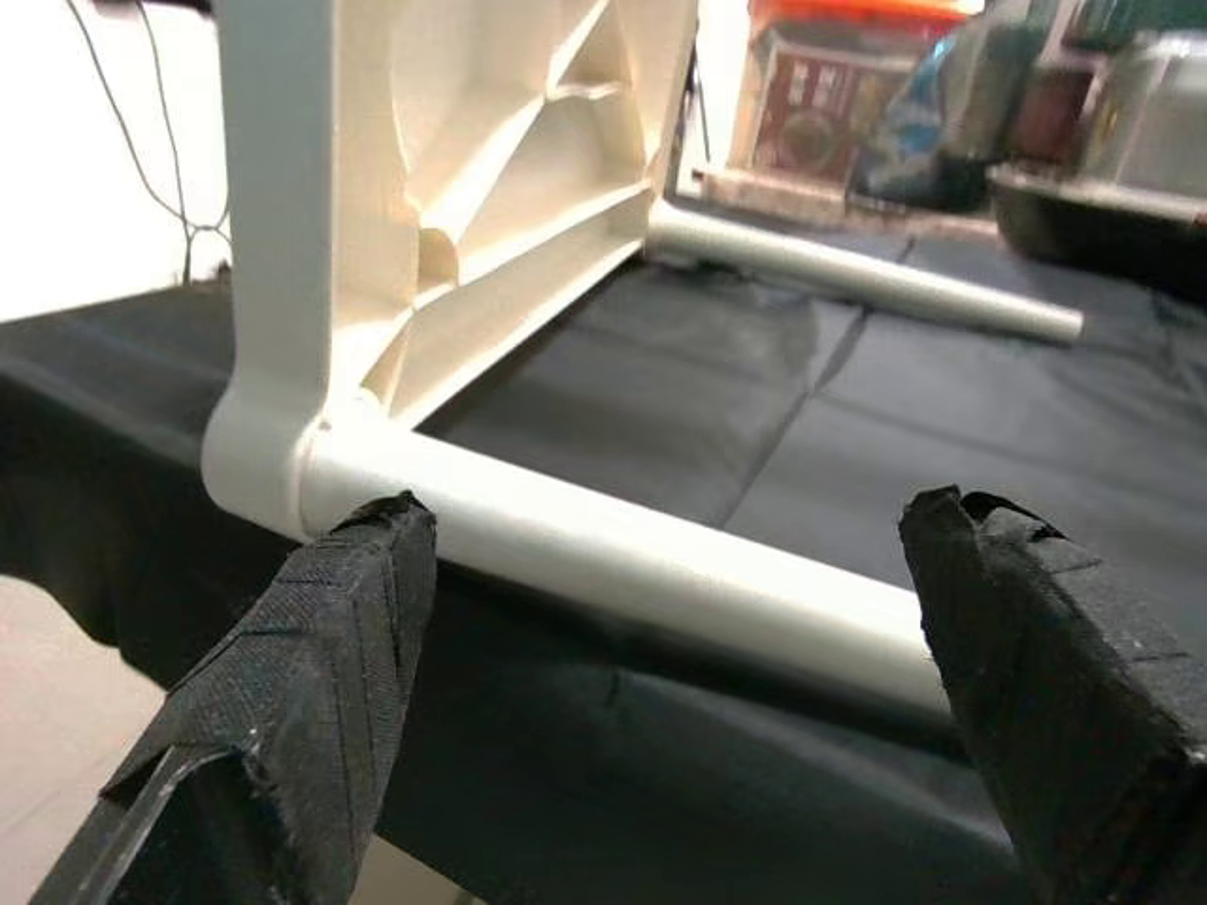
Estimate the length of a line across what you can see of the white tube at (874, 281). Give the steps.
True size ≈ 35.8 cm
Edges: (648, 222), (1077, 335)
Size in pixels = sqrt((1077 - 648)^2 + (335 - 222)^2) = 444 px
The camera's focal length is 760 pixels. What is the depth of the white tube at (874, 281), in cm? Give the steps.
Distance from the camera = focal length * true size / size in pixels = 760 * 35.8 / 444 = 61.3 cm
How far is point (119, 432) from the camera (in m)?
0.302
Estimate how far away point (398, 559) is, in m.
0.089
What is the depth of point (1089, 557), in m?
0.078
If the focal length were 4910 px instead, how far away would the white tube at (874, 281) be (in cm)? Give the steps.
Distance from the camera = focal length * true size / size in pixels = 4910 * 35.8 / 444 = 395.9 cm
